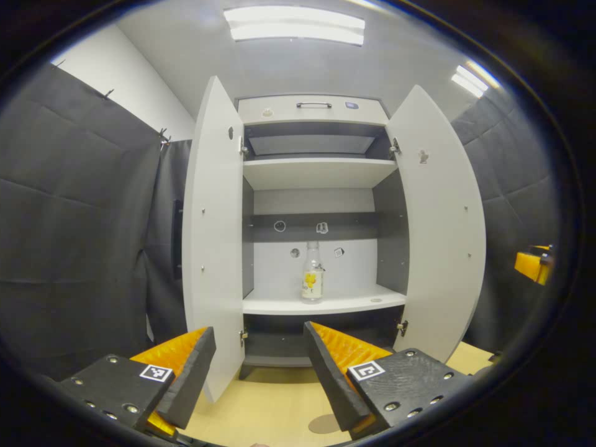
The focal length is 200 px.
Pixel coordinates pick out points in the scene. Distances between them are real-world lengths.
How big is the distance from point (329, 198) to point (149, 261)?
3.401 ft

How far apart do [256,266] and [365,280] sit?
478mm

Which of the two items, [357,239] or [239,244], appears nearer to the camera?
[239,244]

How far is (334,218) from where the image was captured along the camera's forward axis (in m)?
0.83

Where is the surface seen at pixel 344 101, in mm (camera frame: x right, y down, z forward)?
(194, -496, 584)

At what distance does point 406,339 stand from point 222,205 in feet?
2.11

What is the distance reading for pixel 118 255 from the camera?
2.222 ft

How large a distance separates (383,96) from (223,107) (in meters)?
1.97

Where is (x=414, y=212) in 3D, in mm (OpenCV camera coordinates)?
(339, -38, 503)

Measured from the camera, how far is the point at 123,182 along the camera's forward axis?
749 millimetres

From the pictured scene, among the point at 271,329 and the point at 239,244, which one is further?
the point at 271,329

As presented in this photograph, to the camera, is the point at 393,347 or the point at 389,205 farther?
the point at 389,205

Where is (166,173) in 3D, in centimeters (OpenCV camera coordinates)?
(-85.0, -38.8, 105.9)

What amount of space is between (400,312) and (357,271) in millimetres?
316

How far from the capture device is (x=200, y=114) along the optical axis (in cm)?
25.6

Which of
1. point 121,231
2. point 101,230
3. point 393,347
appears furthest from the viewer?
point 121,231

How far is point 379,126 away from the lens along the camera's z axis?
0.58 metres

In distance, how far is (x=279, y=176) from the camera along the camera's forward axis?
0.68m

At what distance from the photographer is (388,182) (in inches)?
26.37

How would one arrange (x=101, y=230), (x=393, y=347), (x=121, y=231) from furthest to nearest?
(x=121, y=231), (x=101, y=230), (x=393, y=347)

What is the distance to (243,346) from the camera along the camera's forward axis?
17.84 inches

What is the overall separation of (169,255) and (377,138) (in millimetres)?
1191

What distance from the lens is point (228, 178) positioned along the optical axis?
0.40m
